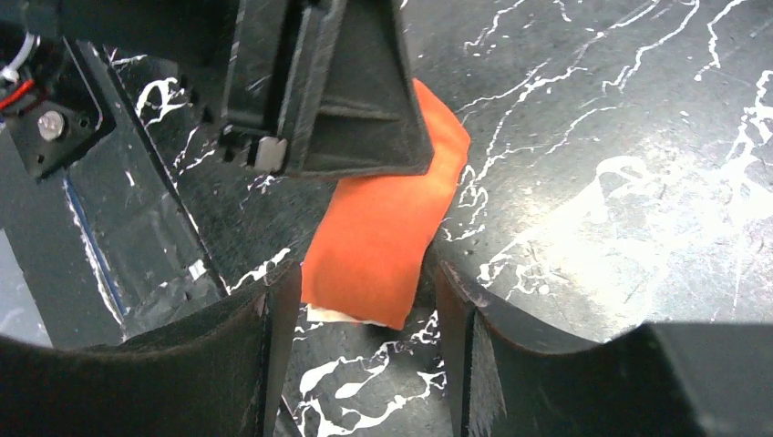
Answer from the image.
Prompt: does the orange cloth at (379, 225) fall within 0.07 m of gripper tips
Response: yes

